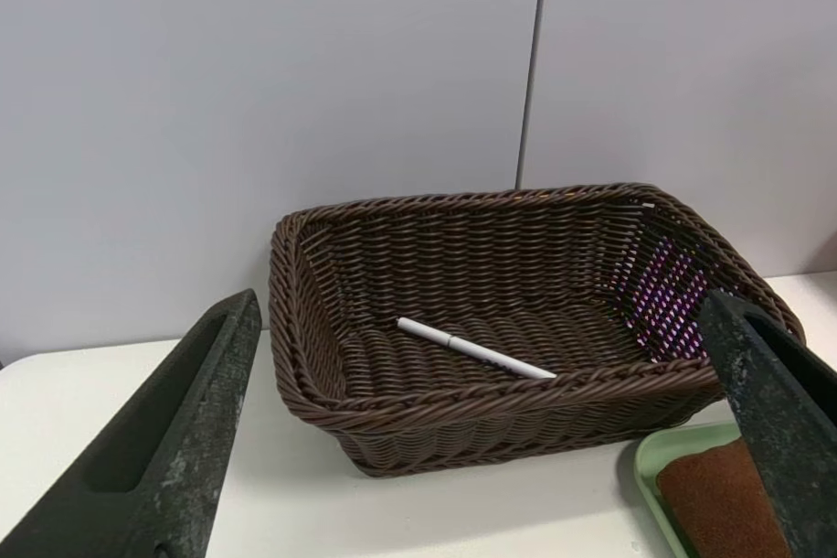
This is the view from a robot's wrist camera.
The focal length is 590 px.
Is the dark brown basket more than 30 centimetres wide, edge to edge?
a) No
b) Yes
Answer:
a)
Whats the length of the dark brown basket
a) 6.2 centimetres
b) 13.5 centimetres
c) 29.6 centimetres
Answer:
c)
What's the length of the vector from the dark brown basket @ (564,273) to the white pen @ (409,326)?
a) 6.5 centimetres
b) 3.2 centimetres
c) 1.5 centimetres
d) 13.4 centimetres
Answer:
d)
